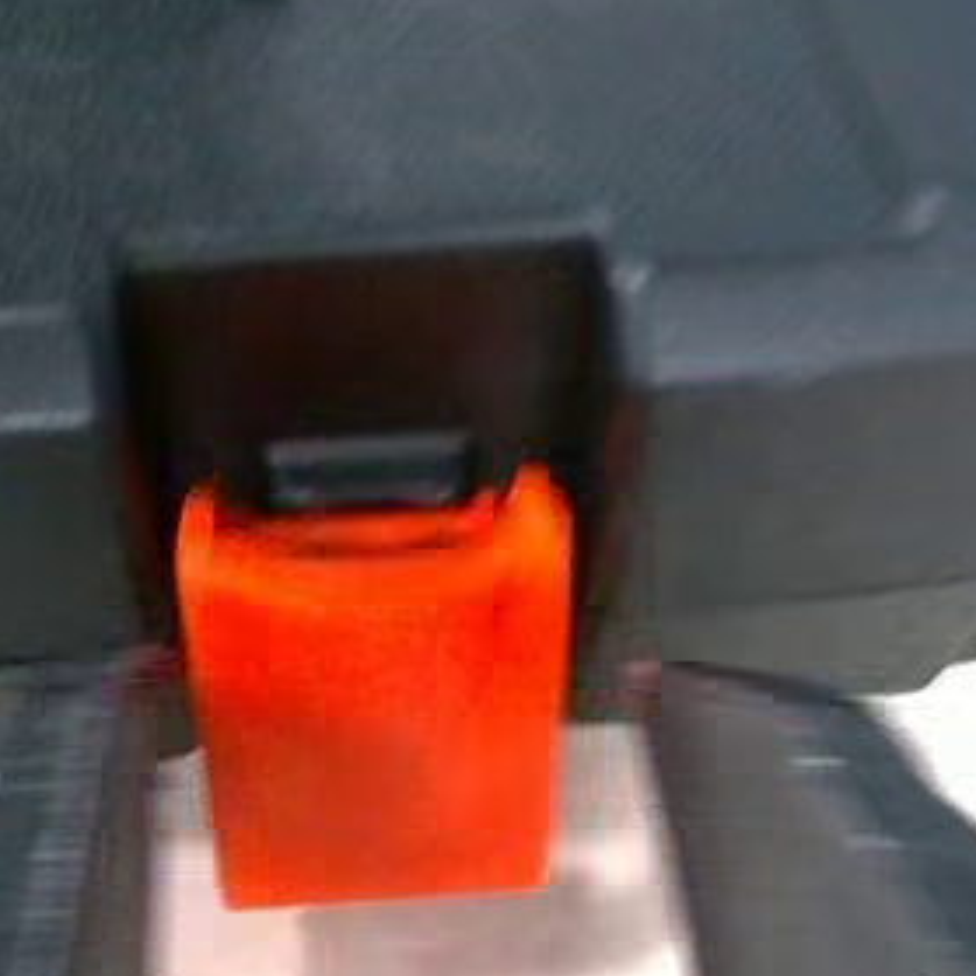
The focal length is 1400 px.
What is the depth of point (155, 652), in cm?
11.2
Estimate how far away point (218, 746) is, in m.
0.106
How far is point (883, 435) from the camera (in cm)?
9.7
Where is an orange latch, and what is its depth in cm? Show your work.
Location: (376, 652)
Opposite edges: (197, 701), (563, 678)
Size in the image = sqrt((563 - 197)^2 + (701 - 678)^2) = 367 px
Physical size: about 2.7 cm
Distance = focal length * physical size / size in the image = 1400 * 2.7 / 367 = 10.3 cm
